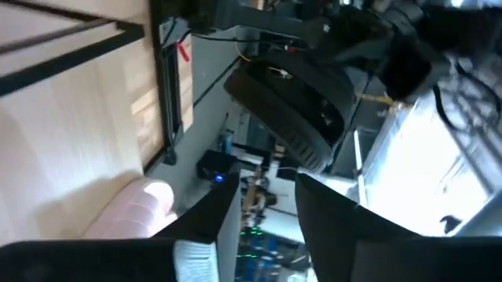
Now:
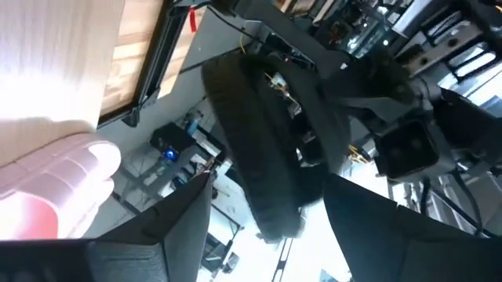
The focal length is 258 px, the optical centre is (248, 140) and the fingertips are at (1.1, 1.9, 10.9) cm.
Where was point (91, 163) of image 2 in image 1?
[151, 201]
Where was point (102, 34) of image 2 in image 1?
[117, 98]
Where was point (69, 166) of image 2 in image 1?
[136, 209]
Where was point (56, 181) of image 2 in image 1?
[131, 224]
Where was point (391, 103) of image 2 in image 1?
[371, 44]
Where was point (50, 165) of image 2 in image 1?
[122, 213]
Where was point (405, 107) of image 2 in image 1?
[383, 41]
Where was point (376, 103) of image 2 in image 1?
[359, 49]
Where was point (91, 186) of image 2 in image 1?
[158, 221]
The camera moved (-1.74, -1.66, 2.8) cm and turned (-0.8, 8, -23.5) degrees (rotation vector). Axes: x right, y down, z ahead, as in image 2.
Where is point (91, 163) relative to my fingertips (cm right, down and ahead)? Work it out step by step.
In image 1: (151, 201)
Lens distortion: small
Corrected for the turn = (151, 201) rotated by (0.8, -8, 23.5) degrees = (91, 147)
Parallax in y = 147 - 163 = -16 px
Pixels from centre = 147 - 140 = 7 px
Depth = (focal length * move down - pixels from centre * move ahead) / parallax = (258 * (-1.66) - 7 * 2.8) / (-16) = (-428.28 - 19.6) / (-16) = -447.88 / (-16) = 28.0 cm
Right of the camera: about -17.2 cm
Down from the camera: about 2.6 cm
From the fingertips = (right, down, depth) - fingertips = (-17.2, 2.6, 28.0) - (1.1, 1.9, 10.9) = (-18.3, 0.7, 17.1) cm
Between the fingers? no
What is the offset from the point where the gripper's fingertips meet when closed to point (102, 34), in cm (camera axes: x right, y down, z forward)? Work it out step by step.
In image 1: (117, 98)
Lens distortion: small
Corrected for the turn = (117, 98) rotated by (0.8, -8, 23.5) degrees = (100, 30)
Parallax in y = 30 - 34 = -4 px, too small to triangulate
Estimated depth: about 22.5 cm
Right of the camera: about -12.9 cm
Down from the camera: about -9.4 cm
From the fingertips = (right, down, depth) - fingertips = (-12.9, -9.4, 22.5) - (1.1, 1.9, 10.9) = (-14.0, -11.3, 11.6) cm
Between the fingers? no
